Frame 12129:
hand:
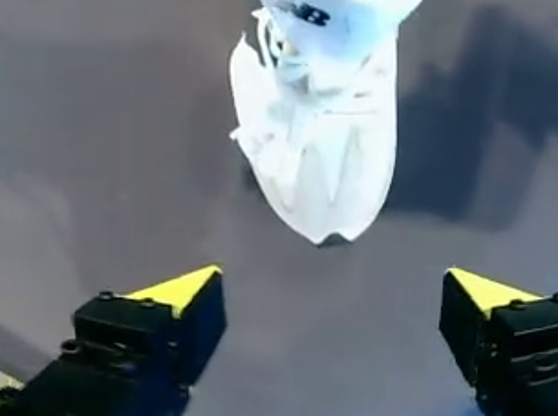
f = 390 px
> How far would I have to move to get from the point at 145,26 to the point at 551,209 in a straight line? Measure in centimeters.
38.1 centimeters
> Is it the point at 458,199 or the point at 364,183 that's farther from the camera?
the point at 458,199
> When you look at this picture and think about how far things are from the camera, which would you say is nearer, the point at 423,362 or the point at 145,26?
the point at 145,26
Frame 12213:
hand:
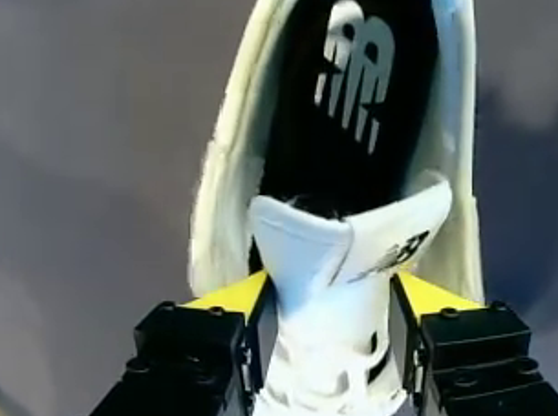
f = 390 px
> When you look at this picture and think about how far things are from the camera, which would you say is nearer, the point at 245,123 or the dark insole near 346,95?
the point at 245,123
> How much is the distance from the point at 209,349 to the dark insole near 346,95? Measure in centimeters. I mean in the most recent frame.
10.7 centimeters
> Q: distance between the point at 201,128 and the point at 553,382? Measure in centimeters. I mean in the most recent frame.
31.5 centimeters
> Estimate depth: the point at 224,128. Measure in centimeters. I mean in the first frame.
28.0 centimeters
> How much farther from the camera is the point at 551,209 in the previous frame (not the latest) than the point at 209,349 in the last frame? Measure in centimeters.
20.0 centimeters
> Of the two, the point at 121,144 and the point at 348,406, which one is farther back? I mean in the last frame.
the point at 121,144
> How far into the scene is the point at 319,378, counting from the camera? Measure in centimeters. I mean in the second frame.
14.1 centimeters
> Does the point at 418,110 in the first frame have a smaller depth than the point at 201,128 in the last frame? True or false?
false
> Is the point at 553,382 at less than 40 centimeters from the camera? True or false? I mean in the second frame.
true
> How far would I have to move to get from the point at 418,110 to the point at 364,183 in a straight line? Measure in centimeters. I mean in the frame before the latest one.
9.3 centimeters
